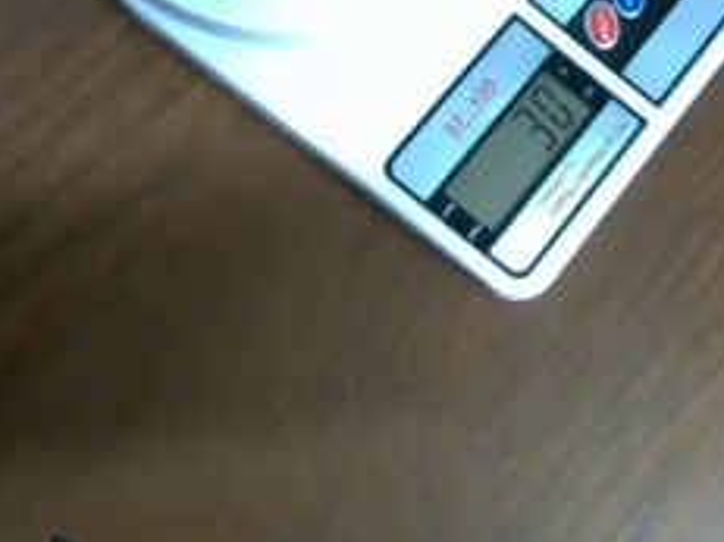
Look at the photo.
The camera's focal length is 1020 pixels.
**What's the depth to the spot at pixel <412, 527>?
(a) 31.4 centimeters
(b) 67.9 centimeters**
a

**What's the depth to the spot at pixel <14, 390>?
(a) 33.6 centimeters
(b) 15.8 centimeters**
a

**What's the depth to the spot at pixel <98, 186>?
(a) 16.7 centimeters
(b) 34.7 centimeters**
b

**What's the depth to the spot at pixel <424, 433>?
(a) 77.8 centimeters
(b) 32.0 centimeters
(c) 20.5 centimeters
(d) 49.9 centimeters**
b

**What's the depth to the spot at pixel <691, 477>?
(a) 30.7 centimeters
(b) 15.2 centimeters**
a

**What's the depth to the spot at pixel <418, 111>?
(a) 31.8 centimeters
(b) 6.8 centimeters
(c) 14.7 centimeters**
a

